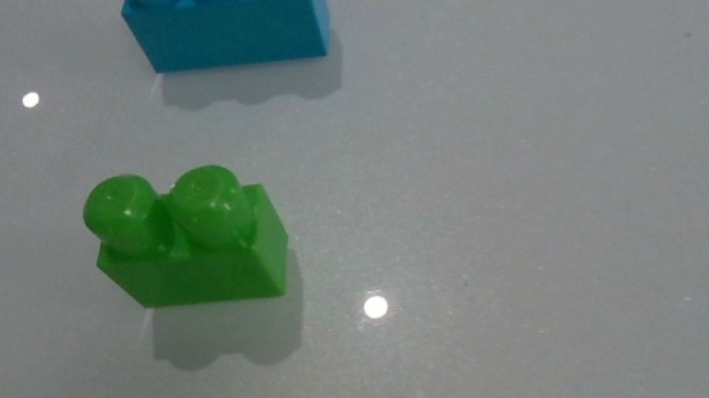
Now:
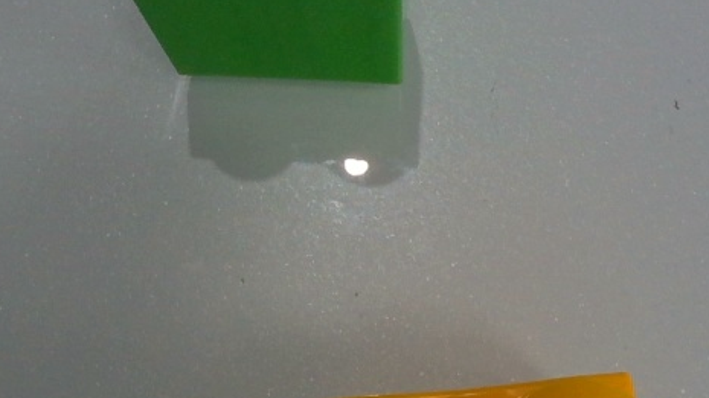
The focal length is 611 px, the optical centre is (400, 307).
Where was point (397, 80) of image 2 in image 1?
[281, 293]
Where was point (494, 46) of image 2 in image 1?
[347, 261]
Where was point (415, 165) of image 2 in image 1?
[297, 347]
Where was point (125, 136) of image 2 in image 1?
[113, 351]
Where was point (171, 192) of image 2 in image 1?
[141, 384]
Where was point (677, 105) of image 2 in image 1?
[470, 284]
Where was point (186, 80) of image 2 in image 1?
[151, 310]
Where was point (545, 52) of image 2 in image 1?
[380, 261]
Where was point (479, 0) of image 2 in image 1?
[337, 233]
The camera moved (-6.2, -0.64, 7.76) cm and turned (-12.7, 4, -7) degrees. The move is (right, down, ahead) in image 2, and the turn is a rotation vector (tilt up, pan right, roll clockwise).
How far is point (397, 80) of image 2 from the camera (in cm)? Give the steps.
In image 1: (281, 293)
Lens distortion: small
With the camera's turn undone = (281, 293) rotated by (12.7, -4, 7) degrees = (242, 135)
Parallax in x = 242 - 397 = -155 px
Pixels from centre = 242 - 400 = -158 px
Depth = (focal length · move right - pixels from centre · move ahead) / parallax = (611 · (-6.2) - (-158) · 7.76) / (-155) = (-3788.2 - (-1226.08)) / (-155) = -2562.12 / (-155) = 16.5 cm
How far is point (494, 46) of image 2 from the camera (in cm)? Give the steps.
In image 1: (347, 261)
Lens distortion: small
With the camera's turn undone = (347, 261) rotated by (12.7, -4, 7) degrees = (315, 110)
Parallax in x = 315 - 494 = -179 px
Pixels from centre = 315 - 400 = -85 px
Depth = (focal length · move right - pixels from centre · move ahead) / parallax = (611 · (-6.2) - (-85) · 7.76) / (-179) = (-3788.2 - (-659.6)) / (-179) = -3128.6 / (-179) = 17.5 cm
